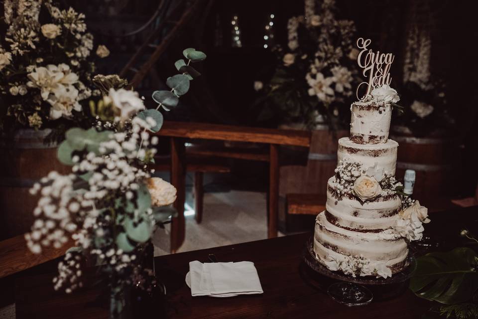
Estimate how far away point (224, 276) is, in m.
1.566
